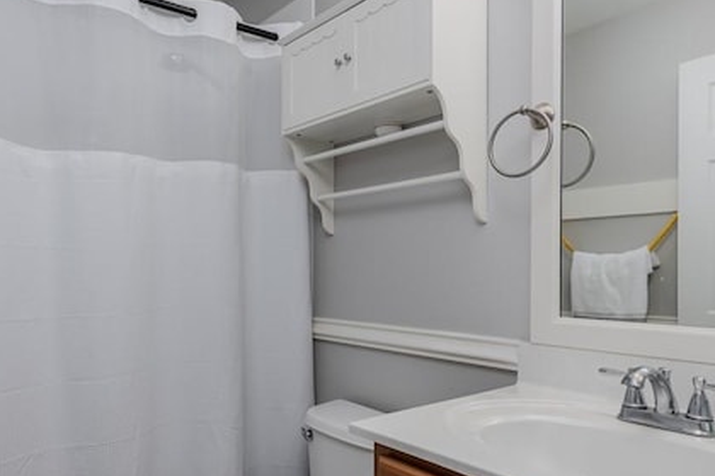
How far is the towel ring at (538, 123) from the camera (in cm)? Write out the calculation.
Edge pixels: (521, 105), (521, 179)
True span ≈ 16.2 cm
Apparent span = 179 − 105 = 74 px
Focal length ≈ 530 px
Distance = focal length × true span ÷ apparent span = 530 × 16.2 ÷ 74 = 116.0 cm
